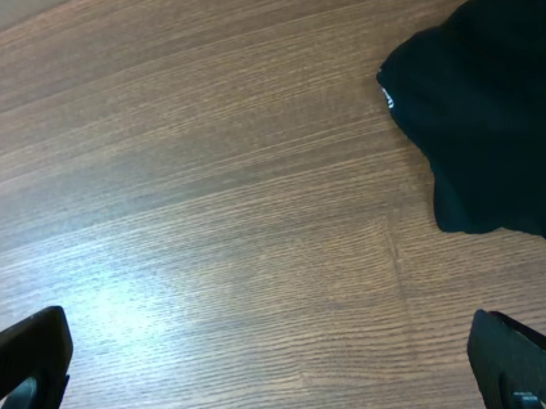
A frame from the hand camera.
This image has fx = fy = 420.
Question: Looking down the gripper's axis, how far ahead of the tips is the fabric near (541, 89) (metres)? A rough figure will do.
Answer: ~0.19 m.

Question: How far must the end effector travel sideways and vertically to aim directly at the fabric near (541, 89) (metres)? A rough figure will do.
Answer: 0.16 m to the right and 0.01 m up.

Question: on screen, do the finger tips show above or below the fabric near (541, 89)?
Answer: Below.

